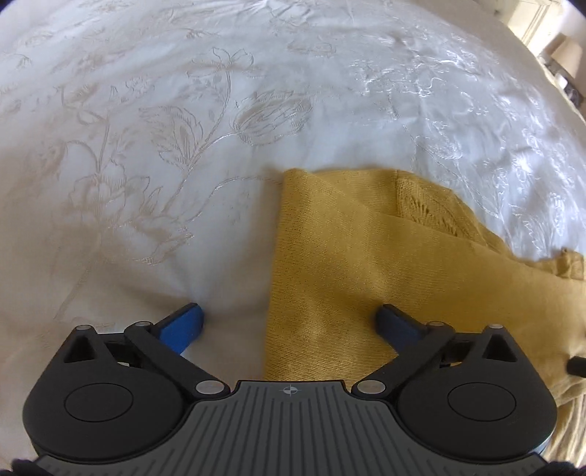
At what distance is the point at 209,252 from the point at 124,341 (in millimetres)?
63

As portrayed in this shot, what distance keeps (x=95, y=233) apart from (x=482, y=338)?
0.185 m

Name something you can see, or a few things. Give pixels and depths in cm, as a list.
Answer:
- white floral bedspread (183, 110): 16.2 cm

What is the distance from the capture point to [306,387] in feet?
0.201

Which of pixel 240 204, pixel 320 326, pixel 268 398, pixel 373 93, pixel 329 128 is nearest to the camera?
pixel 268 398

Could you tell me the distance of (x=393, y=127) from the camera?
18.9 centimetres

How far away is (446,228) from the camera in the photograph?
15.9cm

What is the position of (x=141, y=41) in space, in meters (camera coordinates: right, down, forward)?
(-0.167, -0.229, 0.209)

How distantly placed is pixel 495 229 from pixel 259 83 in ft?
0.721

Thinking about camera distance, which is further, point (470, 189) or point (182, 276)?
point (470, 189)

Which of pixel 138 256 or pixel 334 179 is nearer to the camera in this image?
pixel 138 256

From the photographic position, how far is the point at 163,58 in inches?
7.52

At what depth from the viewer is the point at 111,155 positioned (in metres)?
0.139

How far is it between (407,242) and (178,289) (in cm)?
12.5

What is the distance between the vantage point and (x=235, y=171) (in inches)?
5.92

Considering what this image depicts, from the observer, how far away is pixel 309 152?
0.165 meters

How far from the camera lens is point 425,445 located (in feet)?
0.128

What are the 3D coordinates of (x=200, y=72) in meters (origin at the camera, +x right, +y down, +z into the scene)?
(-0.074, -0.141, 0.183)
